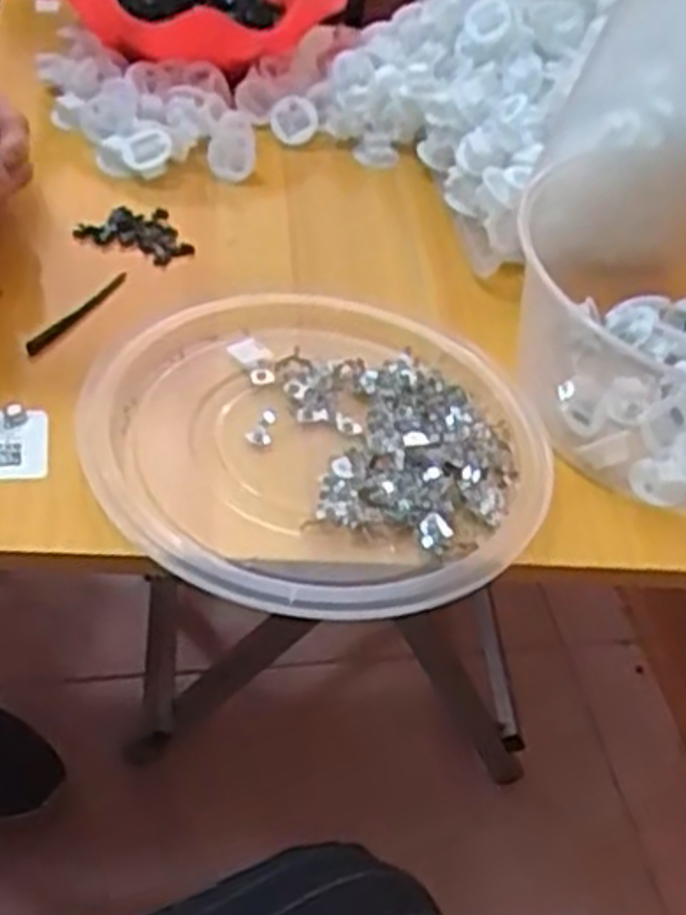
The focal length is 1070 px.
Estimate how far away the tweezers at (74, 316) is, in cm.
60.1
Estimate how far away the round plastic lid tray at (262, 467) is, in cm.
54.9
